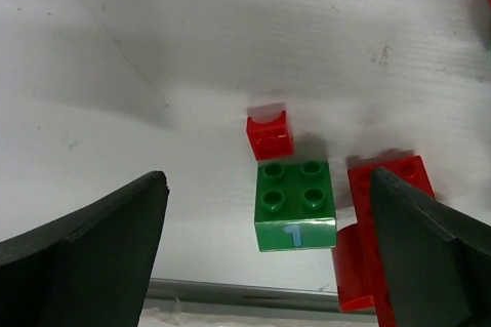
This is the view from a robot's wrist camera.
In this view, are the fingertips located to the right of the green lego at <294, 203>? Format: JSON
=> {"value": false}
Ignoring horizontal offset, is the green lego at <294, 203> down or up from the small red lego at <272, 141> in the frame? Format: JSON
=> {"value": "down"}
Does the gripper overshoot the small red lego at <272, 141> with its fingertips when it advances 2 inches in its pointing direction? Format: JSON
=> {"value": true}
